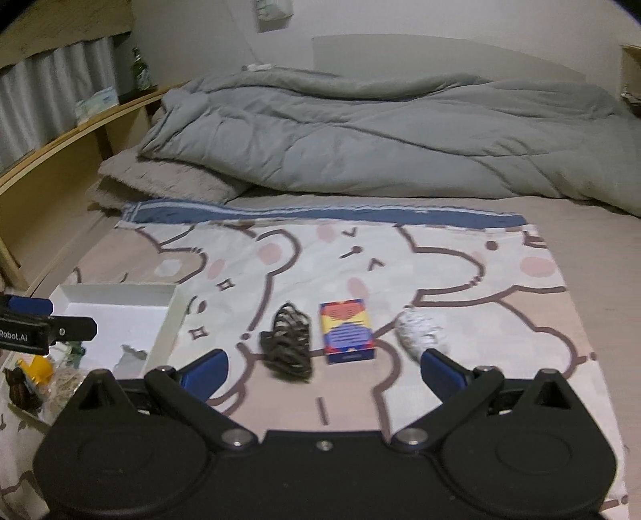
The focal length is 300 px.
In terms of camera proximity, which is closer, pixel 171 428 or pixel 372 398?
pixel 171 428

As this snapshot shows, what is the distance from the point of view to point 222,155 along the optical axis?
647mm

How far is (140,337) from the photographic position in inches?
15.61

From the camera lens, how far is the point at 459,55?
77.7cm

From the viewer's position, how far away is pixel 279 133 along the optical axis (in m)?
0.682

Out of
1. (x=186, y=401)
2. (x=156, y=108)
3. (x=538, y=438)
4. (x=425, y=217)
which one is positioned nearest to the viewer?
(x=538, y=438)

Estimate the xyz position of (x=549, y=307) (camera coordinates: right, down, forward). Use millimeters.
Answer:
(329, 42, 352)

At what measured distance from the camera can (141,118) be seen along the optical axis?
0.826 meters

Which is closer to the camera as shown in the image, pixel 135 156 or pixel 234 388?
pixel 234 388

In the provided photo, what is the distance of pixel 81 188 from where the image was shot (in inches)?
32.12

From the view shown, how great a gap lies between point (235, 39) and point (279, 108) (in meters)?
0.581

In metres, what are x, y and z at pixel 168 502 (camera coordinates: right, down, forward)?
(-0.026, 0.037, 0.034)

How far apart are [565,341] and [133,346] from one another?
0.626 m

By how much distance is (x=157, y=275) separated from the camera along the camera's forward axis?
0.515 meters

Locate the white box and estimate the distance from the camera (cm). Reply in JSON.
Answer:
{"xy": [120, 316], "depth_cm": 42.8}

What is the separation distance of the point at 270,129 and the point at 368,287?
50.4cm

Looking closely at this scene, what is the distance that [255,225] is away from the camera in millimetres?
553

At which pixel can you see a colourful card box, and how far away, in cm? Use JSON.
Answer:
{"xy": [347, 332], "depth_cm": 36.5}

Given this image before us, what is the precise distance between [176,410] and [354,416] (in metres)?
0.266
